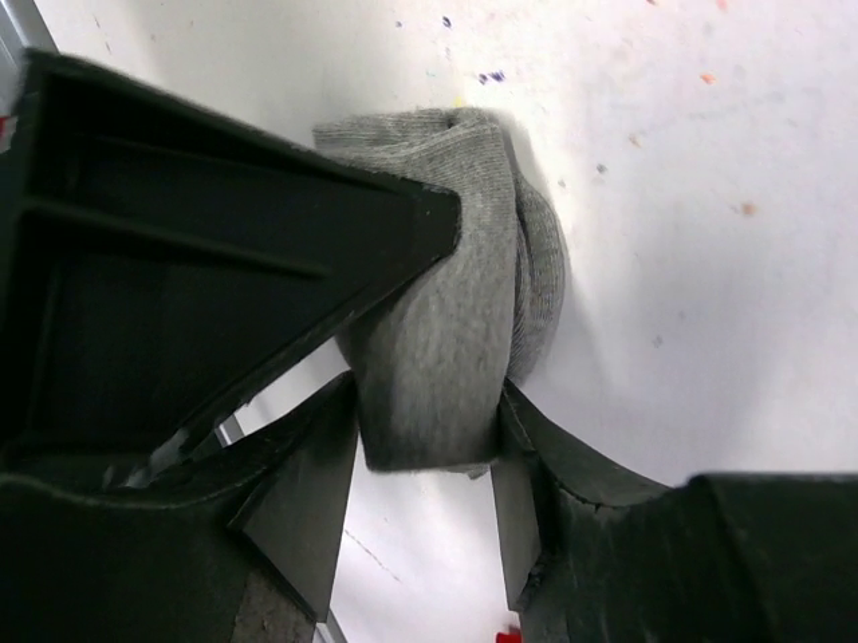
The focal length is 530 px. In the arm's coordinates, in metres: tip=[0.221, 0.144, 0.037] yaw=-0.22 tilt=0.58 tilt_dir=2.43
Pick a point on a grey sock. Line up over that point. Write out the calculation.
Grey sock: pixel (426, 355)
Spot straight below the gripper: (420, 384)
Offset right in the image ~ 0.011 m
Offset up in the image ~ 0.024 m
Image right, in the arm's axes = (cos(yaw), sin(yaw)) = (cos(-0.22), sin(-0.22)) = (0.976, -0.218)
Image up, in the arm's axes = (-sin(yaw), cos(yaw)) = (0.218, 0.976)
Move = offset right * image right + offset up * image up = 0.011 * (0.976, -0.218) + 0.024 * (0.218, 0.976) = (0.016, 0.021) m
Target = tip + move = (0.221, 0.144) + (0.016, 0.021) = (0.237, 0.165) m
Length of the move = sqrt(0.016**2 + 0.021**2) = 0.026 m
Lined up already (within 0.02 m)? 0.026 >= 0.02, so no
